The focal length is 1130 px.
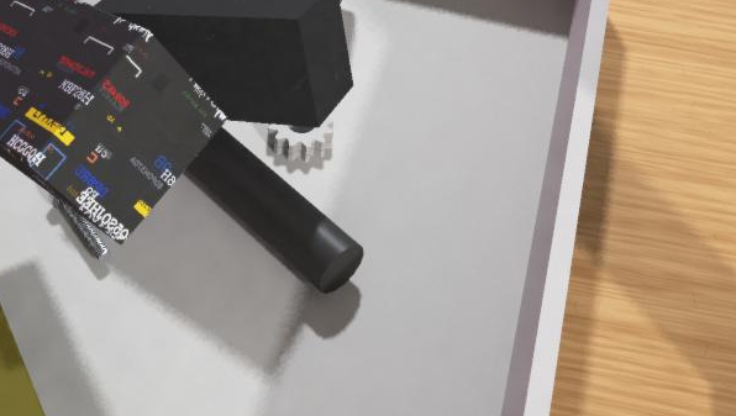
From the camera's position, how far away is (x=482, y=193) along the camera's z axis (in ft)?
1.679

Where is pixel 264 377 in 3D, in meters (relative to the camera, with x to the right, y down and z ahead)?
(-0.040, 0.065, 0.434)

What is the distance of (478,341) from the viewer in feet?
1.497

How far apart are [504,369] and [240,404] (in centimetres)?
10.6

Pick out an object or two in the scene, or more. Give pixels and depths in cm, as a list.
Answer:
- bolt [84,230]: 46.3 cm
- block [248,42]: 43.3 cm
- box [63,94]: 33.7 cm

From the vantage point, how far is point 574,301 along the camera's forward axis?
47.9cm

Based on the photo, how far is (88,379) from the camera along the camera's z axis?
0.424 metres

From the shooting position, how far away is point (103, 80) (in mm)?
332

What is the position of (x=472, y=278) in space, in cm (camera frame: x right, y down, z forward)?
(4.4, 3.0, 47.8)

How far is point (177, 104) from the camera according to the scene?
35.1 cm

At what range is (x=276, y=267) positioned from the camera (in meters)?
0.470

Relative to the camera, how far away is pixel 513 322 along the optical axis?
464 millimetres
